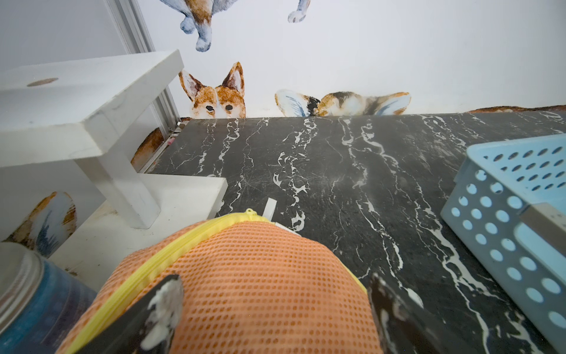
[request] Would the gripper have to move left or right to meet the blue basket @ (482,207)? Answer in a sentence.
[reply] Relative to the gripper, the blue basket is on the right.
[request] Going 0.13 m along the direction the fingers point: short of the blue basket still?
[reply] No.
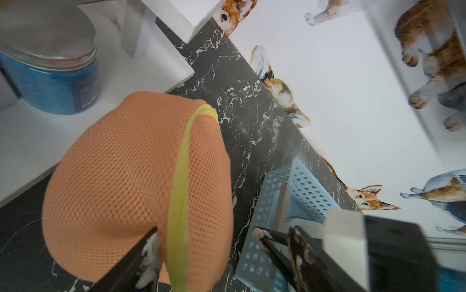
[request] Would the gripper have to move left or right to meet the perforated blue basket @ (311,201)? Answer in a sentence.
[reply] Relative to the gripper, the perforated blue basket is on the right.
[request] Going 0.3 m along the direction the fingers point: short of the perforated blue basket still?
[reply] No.
